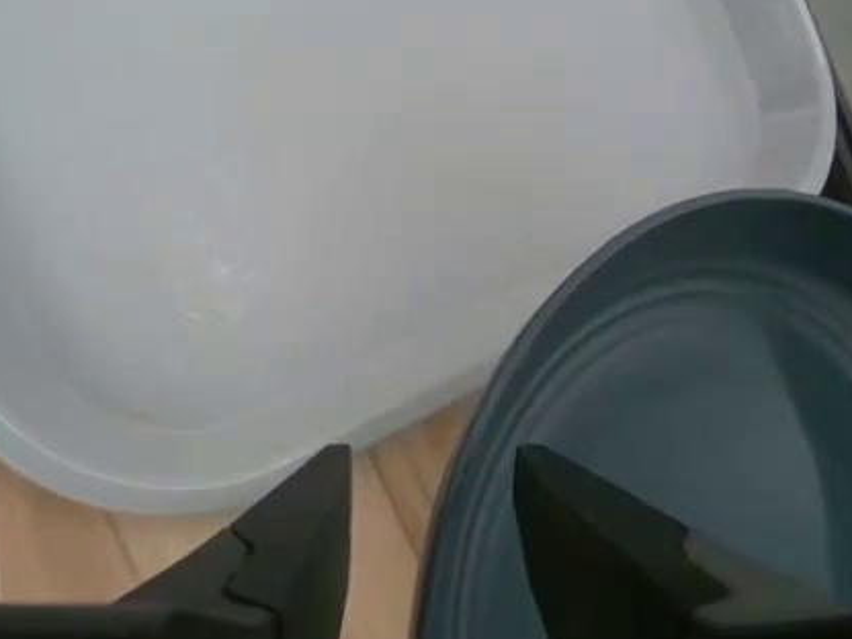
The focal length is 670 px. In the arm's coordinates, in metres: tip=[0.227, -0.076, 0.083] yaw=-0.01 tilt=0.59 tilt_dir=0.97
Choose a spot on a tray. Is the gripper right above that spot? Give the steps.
Tray: pixel (230, 203)
Where the gripper would land: (289, 451)
Error right in the image ≈ -0.020 m
Error up in the image ≈ 0.076 m
Image right, in the arm's axes = (cos(yaw), sin(yaw)) = (cos(-0.01), sin(-0.01)) = (1.000, -0.010)
Image up, in the arm's axes = (-sin(yaw), cos(yaw)) = (0.010, 1.000)
Move = error right × image right + error up × image up = -0.020 × (1.000, -0.010) + 0.076 × (0.010, 1.000) = (-0.019, 0.076) m
Goal = tip + move = (0.227, -0.076) + (-0.019, 0.076) = (0.208, 0.000) m
Distance to move = √((-0.019)² + 0.076²) = 0.078 m
Lined up (within 0.02 m)? 0.078 ≥ 0.02, so no
